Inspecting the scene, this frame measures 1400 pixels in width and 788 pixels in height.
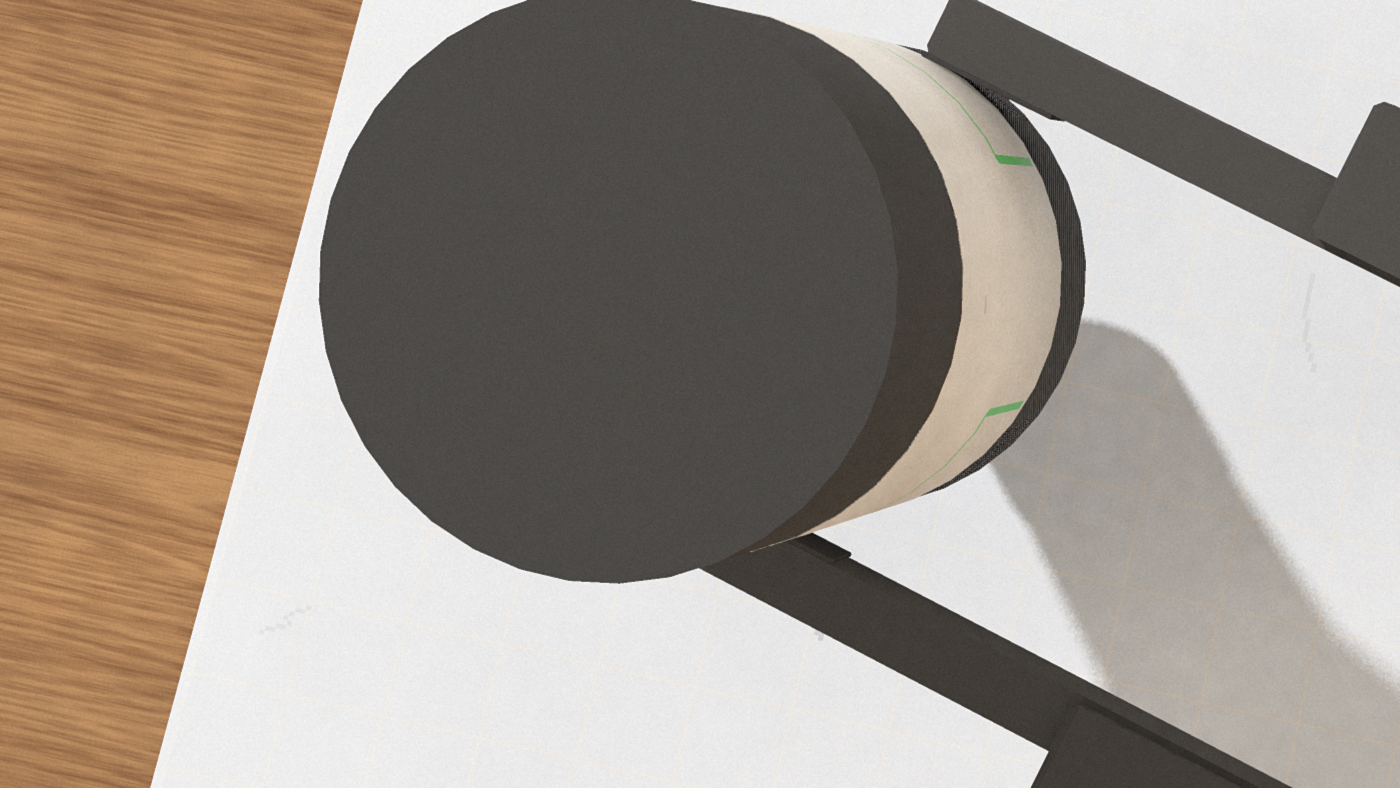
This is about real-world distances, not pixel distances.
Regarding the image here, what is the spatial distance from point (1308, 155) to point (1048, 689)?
179 millimetres

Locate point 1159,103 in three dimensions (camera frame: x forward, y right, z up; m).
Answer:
(0.577, 0.056, 0.035)

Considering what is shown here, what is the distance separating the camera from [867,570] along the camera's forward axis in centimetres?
59.7

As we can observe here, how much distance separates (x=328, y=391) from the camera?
0.73 metres

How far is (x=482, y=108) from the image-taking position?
0.48 metres

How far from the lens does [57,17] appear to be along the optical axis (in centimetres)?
161.6

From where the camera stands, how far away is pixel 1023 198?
56.6cm

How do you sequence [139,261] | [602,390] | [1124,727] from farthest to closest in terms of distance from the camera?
[139,261], [1124,727], [602,390]

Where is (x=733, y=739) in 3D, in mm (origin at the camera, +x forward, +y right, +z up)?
(710, 5, -51)

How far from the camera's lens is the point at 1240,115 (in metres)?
0.74

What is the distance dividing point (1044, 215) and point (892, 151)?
0.09 m

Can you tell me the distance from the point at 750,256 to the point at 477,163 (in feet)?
0.10

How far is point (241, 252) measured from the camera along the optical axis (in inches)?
62.68

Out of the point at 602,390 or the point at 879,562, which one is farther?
the point at 879,562

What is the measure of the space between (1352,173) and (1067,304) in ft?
0.14

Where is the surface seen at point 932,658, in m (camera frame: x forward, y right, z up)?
(0.586, 0.029, -0.032)

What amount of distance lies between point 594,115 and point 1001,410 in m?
0.11

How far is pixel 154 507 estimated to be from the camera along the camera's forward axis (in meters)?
1.57

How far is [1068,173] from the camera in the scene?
0.74 metres

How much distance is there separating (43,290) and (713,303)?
3.713 feet

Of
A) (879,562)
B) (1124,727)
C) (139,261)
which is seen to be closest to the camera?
(1124,727)

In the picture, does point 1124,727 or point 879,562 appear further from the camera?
point 879,562
